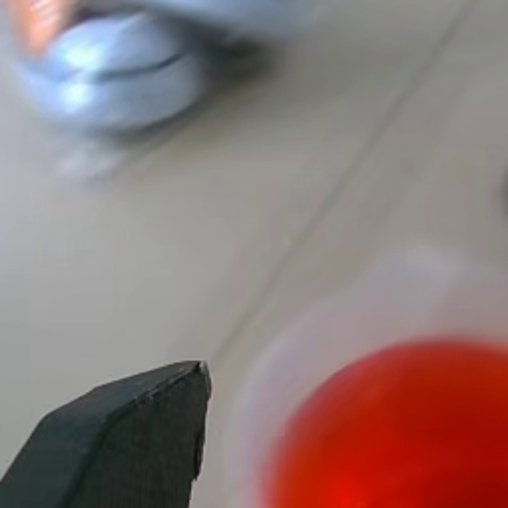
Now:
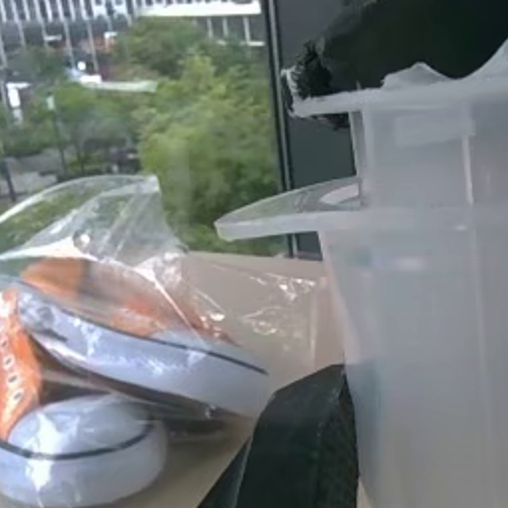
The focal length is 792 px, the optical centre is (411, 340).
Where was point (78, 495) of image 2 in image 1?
[113, 119]
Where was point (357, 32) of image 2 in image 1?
moved
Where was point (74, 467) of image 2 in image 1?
[107, 90]
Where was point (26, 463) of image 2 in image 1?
[60, 86]
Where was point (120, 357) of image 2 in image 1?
out of view
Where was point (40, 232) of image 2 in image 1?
out of view
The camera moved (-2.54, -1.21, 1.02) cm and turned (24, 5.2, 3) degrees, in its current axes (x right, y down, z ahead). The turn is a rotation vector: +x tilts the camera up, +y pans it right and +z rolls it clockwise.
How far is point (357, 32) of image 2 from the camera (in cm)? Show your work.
Same point in image 1: it moved, so can't triangulate
Depth ≈ 9.1 cm
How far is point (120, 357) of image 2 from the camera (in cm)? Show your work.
Same point in image 1: out of view, so can't triangulate
Depth ≈ 41.6 cm
